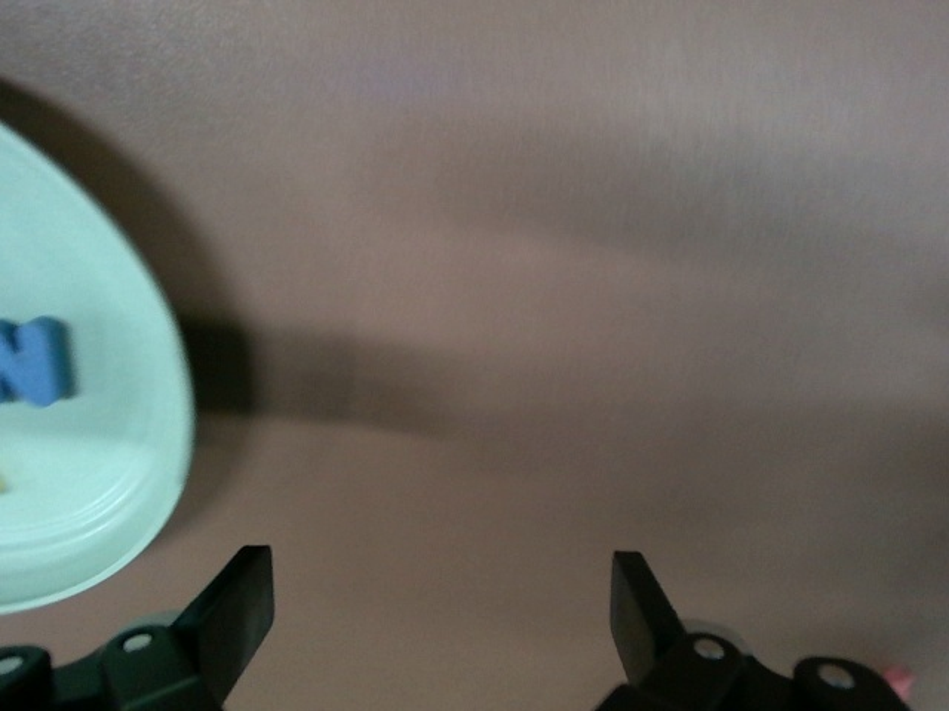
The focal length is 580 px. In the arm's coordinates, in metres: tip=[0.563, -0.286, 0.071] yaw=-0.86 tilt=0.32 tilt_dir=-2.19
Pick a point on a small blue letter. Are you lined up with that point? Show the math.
Small blue letter: pixel (34, 348)
Where the gripper would land: (437, 442)
Offset right in the picture ~ -0.134 m
Offset up in the picture ~ 0.054 m
Picture right, in the arm's axes = (cos(yaw), sin(yaw)) = (cos(-0.86), sin(-0.86)) = (0.652, -0.758)
Picture up, in the arm's axes = (-sin(yaw), cos(yaw)) = (0.758, 0.652)
Move = offset right * picture right + offset up * picture up = -0.134 * (0.652, -0.758) + 0.054 * (0.758, 0.652) = (-0.046, 0.137) m
Goal = tip + move = (0.563, -0.286) + (-0.046, 0.137) = (0.517, -0.149) m
Distance to move = sqrt((-0.046)**2 + 0.137**2) = 0.145 m
Lined up (within 0.02 m)? 0.145 >= 0.02, so no
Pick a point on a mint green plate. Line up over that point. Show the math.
Mint green plate: pixel (94, 462)
Where the gripper would land: (437, 442)
Offset right in the picture ~ -0.132 m
Offset up in the picture ~ 0.005 m (as if seen from straight overhead; perspective puts the point's pixel below the landing spot)
Picture right, in the arm's axes = (cos(yaw), sin(yaw)) = (cos(-0.86), sin(-0.86)) = (0.652, -0.758)
Picture up, in the arm's axes = (-sin(yaw), cos(yaw)) = (0.758, 0.652)
Move = offset right * picture right + offset up * picture up = -0.132 * (0.652, -0.758) + 0.005 * (0.758, 0.652) = (-0.082, 0.103) m
Goal = tip + move = (0.563, -0.286) + (-0.082, 0.103) = (0.481, -0.183) m
Distance to move = sqrt((-0.082)**2 + 0.103**2) = 0.132 m
Lined up to begin with (within 0.02 m)? 0.132 >= 0.02, so no
